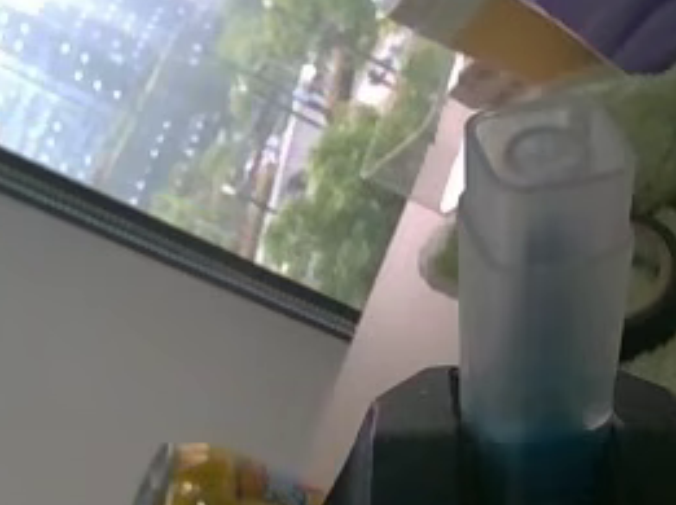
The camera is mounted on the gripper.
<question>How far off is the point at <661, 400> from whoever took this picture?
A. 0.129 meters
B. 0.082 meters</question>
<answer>B. 0.082 meters</answer>
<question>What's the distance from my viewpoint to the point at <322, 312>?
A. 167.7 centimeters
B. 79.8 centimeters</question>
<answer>B. 79.8 centimeters</answer>
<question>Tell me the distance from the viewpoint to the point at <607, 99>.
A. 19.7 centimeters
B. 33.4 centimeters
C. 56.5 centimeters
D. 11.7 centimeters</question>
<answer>B. 33.4 centimeters</answer>
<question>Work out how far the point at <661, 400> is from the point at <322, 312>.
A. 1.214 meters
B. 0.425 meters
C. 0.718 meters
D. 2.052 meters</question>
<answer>C. 0.718 meters</answer>
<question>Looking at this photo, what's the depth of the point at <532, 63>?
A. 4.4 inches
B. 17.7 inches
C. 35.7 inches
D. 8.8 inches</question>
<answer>B. 17.7 inches</answer>
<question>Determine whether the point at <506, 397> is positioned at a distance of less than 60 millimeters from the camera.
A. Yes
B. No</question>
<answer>B. No</answer>
